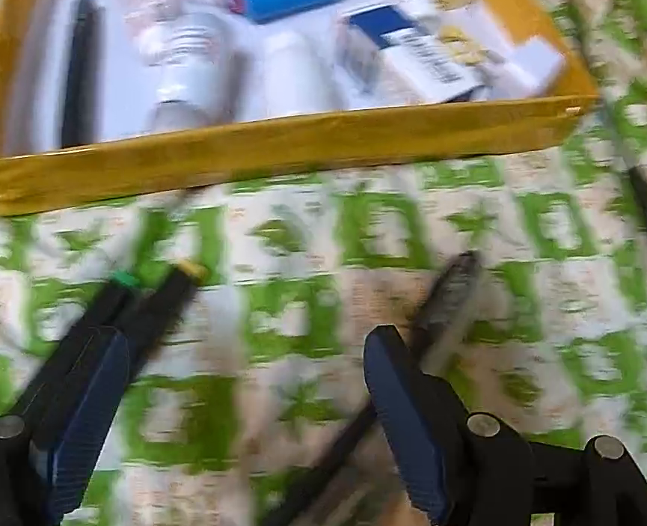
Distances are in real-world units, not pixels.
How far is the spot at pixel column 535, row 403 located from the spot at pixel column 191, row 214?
My estimate is 16.8 cm.
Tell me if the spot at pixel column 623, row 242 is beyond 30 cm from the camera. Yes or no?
No
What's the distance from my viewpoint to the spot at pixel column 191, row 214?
That's 19.6 cm.
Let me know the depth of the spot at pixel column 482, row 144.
Approximately 21.3 cm.
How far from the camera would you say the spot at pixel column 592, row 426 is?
The spot at pixel column 592, row 426 sits about 14.9 cm away.
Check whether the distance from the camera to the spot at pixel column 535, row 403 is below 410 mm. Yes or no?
Yes
